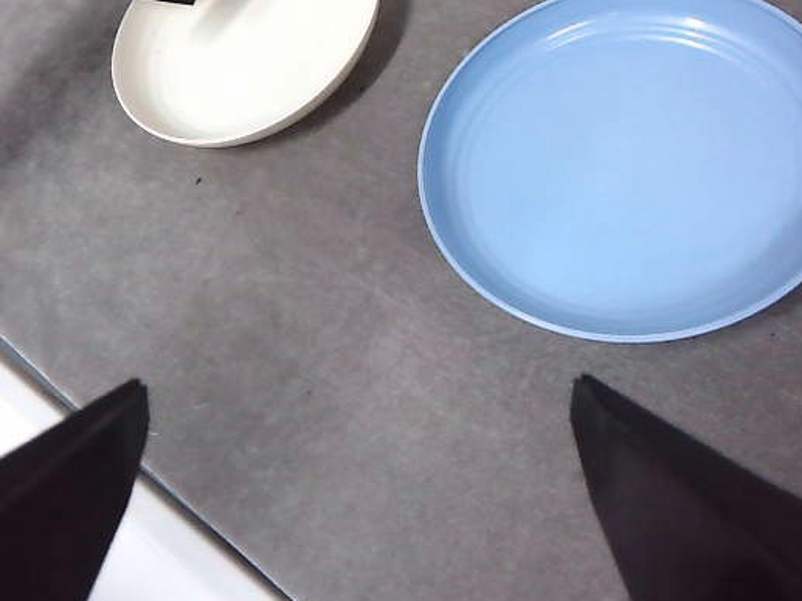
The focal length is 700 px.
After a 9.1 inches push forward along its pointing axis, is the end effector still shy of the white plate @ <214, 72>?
yep
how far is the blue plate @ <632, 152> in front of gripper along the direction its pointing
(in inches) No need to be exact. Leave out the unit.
10
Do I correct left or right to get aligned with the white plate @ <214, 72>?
left
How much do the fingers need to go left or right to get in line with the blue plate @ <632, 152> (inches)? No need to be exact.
5 to the right
